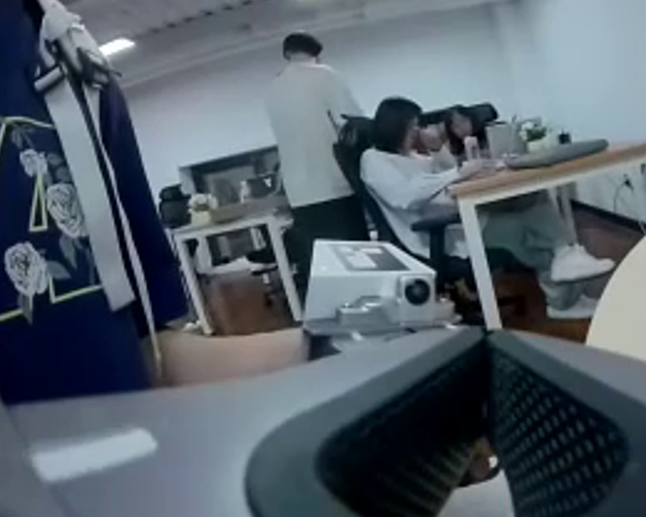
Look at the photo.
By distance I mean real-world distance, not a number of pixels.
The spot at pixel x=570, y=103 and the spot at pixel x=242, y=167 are three hundred eighty-three centimetres apart.
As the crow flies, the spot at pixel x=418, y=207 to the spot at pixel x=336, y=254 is one hundred twenty-two centimetres.
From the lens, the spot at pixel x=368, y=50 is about three hundred seventy-four centimetres away.
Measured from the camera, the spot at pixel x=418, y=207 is one hundred forty-five centimetres away.
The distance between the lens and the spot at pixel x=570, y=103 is two hundred forty-nine centimetres.
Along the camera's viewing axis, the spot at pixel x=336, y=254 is twenty-nine centimetres out.
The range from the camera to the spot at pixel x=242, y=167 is four hundred eighty centimetres.
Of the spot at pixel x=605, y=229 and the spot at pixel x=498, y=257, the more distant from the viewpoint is the spot at pixel x=605, y=229.
